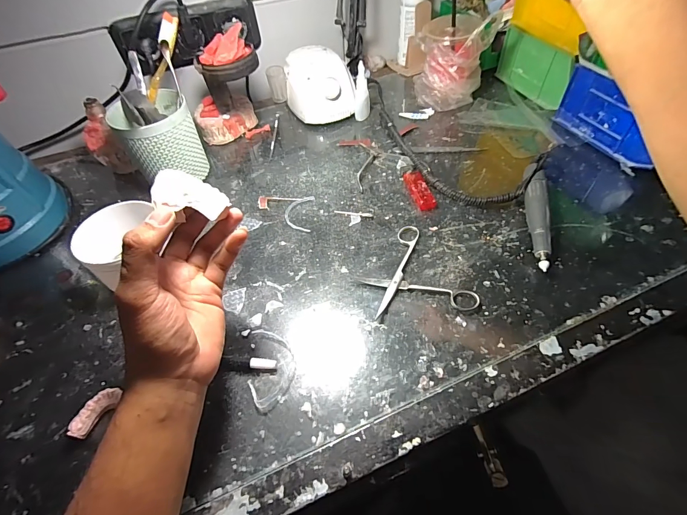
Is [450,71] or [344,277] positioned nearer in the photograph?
[344,277]

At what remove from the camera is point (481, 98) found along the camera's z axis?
0.630 meters

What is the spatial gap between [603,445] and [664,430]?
5.91 inches

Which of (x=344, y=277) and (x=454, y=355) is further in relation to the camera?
(x=344, y=277)

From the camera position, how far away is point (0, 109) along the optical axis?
0.563 m

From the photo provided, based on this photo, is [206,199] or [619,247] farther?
[619,247]

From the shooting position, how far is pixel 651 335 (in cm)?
86.9

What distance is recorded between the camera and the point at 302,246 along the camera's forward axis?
0.432m

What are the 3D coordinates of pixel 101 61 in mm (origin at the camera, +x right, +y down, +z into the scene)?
(-489, -395, 710)

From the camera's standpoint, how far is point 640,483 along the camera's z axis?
89.9cm

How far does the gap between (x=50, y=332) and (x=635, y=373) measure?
3.957ft

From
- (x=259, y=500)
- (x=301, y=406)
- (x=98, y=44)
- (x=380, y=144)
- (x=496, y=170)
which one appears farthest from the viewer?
(x=98, y=44)

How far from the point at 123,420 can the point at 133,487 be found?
3.9 centimetres

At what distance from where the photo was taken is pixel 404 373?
1.075ft

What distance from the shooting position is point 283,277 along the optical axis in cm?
40.6

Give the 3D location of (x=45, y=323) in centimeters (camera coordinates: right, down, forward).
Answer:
(-33.1, 7.4, 39.1)

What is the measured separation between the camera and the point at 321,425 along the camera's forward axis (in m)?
0.304

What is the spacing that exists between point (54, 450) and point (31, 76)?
638 mm

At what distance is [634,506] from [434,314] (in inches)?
40.16

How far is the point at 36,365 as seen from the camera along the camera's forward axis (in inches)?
14.01

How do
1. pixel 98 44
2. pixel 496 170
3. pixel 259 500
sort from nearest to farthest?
1. pixel 259 500
2. pixel 496 170
3. pixel 98 44

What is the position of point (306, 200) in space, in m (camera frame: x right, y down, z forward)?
(-0.050, -0.079, 0.483)

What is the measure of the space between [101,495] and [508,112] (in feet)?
2.259
